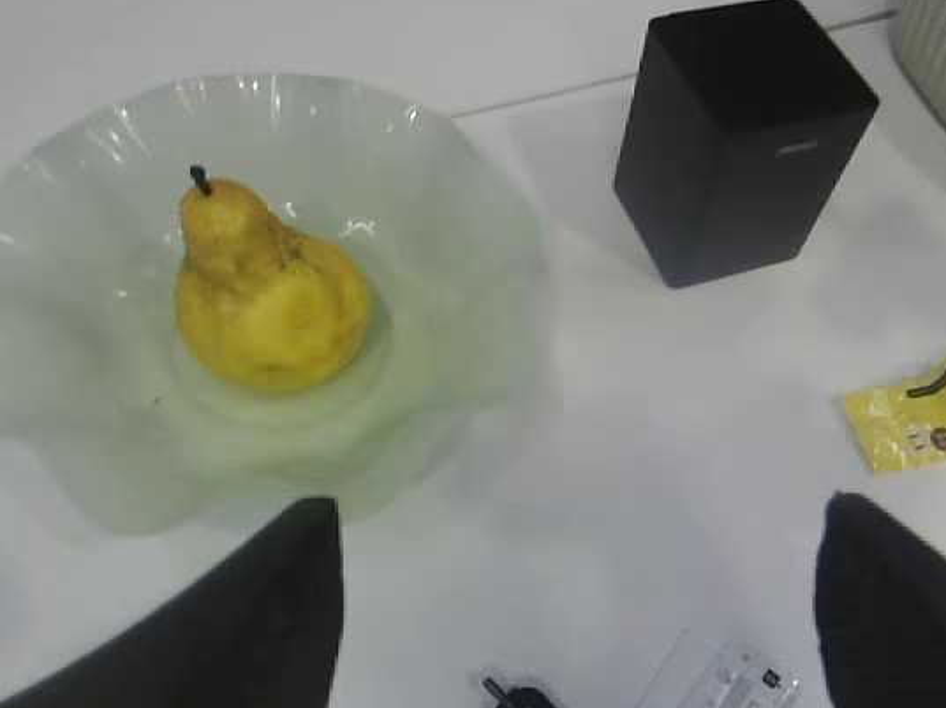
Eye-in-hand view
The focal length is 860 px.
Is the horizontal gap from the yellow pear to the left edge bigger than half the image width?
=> No
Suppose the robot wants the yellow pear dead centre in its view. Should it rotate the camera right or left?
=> Left
